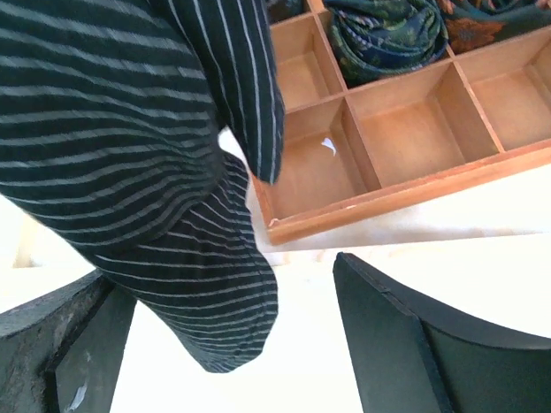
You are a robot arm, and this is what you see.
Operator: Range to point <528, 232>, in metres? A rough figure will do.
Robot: 0.30 m.
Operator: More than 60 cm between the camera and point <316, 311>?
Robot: No.
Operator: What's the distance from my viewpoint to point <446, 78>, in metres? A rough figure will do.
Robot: 0.31 m.
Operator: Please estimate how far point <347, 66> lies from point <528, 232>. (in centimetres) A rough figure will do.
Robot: 19 cm.
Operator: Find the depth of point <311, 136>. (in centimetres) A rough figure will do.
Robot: 34 cm.
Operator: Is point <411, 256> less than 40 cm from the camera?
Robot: Yes.
